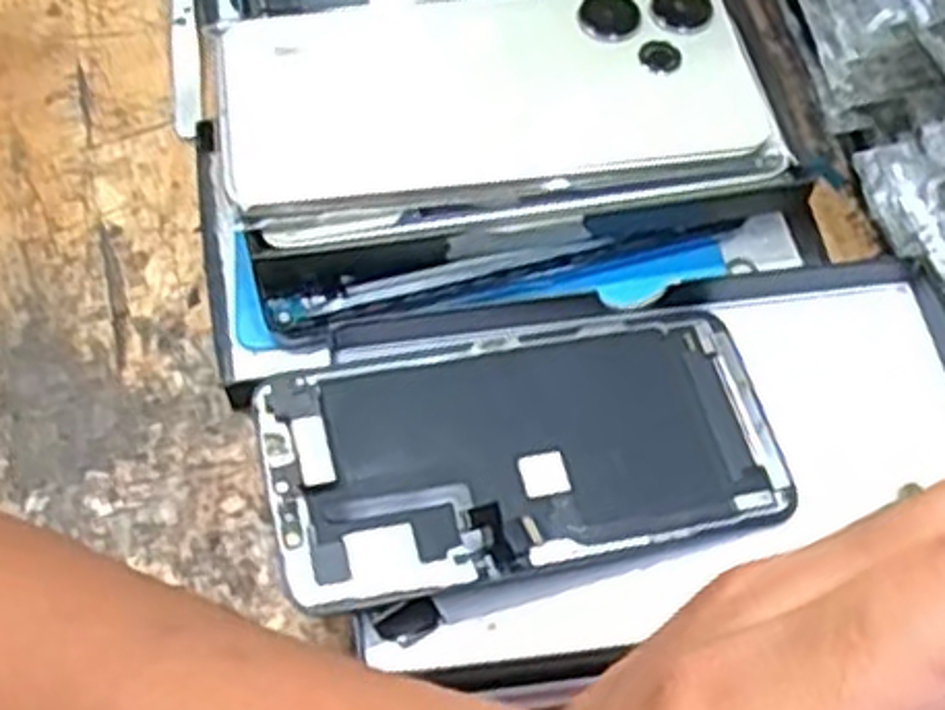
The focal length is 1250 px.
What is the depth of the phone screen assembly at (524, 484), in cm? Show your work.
Edge pixels: (269, 511), (762, 408)
True span ~ 13.5 cm
Span in the image = sqrt((762 - 269)**2 + (511 - 408)**2) = 504 px
Depth = focal length * true span / span in the image = 1250 * 13.5 / 504 = 33.5 cm
